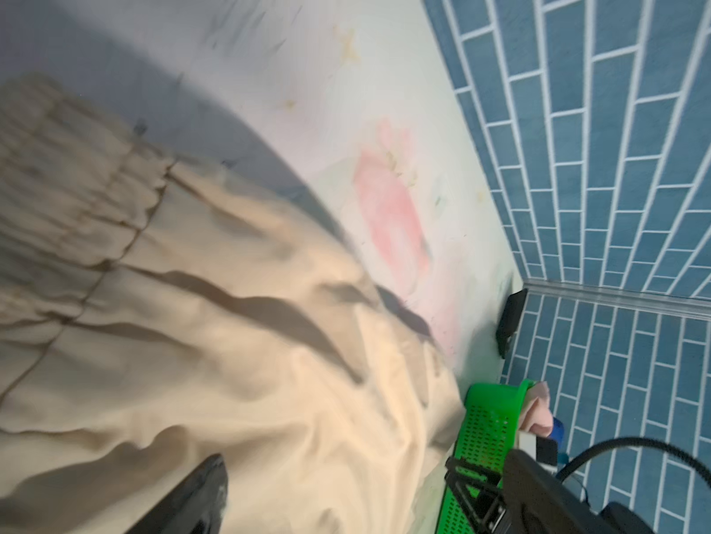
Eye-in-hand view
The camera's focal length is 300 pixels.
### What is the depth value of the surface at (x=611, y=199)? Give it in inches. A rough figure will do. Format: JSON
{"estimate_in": 19}

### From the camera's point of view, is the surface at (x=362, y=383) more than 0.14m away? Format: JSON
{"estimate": true}

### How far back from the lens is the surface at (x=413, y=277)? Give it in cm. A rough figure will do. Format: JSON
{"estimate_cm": 36}

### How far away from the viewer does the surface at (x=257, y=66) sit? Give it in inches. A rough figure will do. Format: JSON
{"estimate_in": 7}

